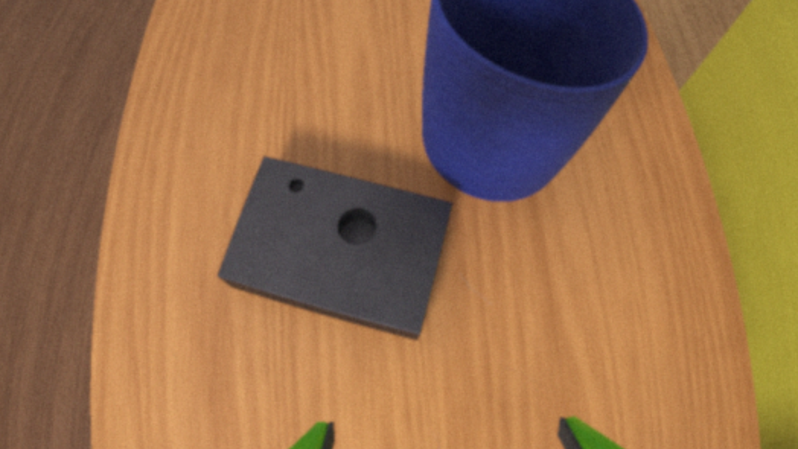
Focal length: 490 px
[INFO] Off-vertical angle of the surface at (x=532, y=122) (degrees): 0°
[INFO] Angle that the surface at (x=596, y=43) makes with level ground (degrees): 89°
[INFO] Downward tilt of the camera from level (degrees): 69°
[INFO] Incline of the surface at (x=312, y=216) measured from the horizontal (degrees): 0°
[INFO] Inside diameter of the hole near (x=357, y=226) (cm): 2 cm
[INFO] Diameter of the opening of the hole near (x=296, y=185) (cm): 1 cm
